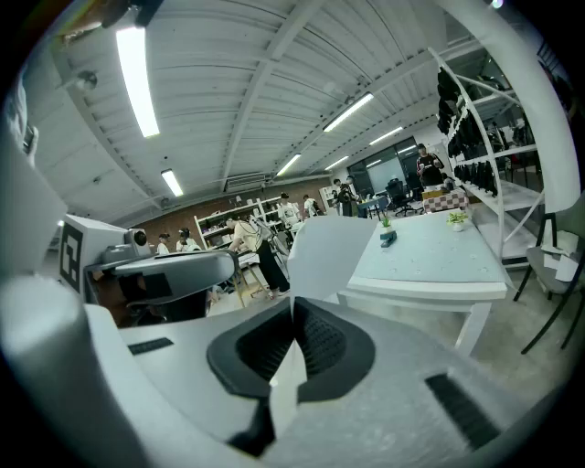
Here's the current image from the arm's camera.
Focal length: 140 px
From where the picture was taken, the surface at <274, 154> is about 147.0 inches away.
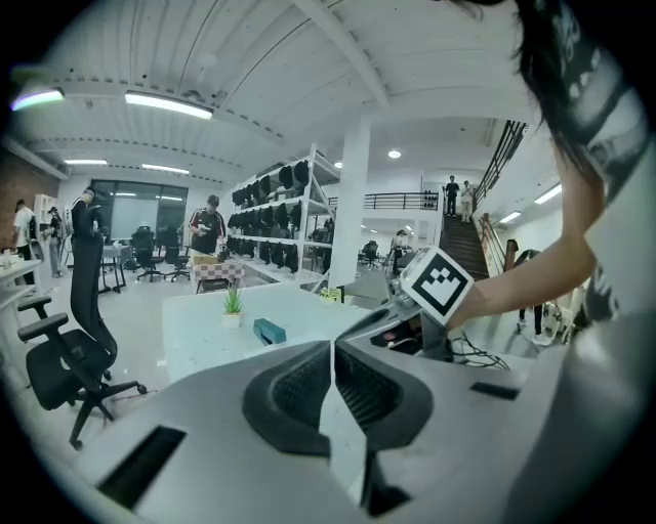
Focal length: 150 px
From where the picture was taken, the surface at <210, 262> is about 64.4 inches away.
